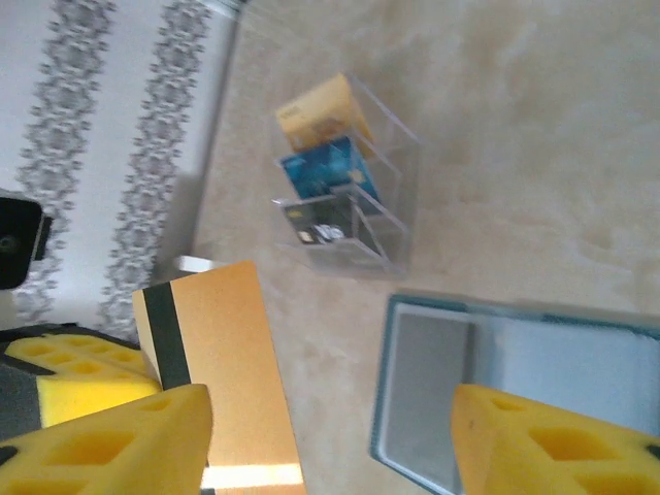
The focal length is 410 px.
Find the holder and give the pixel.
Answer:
(388,231)

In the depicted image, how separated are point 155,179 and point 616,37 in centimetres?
62.6

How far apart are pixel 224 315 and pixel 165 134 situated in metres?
0.598

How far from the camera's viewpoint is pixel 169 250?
26.70 inches

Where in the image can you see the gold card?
[211, 383]

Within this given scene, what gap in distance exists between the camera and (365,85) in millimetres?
337

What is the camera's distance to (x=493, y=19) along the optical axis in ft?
0.795

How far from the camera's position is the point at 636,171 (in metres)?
0.169

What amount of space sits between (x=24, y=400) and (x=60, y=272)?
545 millimetres

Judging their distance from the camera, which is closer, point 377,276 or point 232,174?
point 377,276

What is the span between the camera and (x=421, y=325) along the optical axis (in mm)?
236

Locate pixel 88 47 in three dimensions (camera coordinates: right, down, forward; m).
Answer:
(-0.349, -0.294, 0.578)

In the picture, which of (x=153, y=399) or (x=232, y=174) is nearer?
(x=153, y=399)

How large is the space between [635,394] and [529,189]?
103mm

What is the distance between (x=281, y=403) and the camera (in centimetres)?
13.6

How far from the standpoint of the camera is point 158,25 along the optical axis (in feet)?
2.055

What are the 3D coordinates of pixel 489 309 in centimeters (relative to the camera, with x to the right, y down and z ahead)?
(8.4, 3.0, 21.3)

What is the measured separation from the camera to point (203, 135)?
688 millimetres

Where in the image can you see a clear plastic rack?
[345, 190]
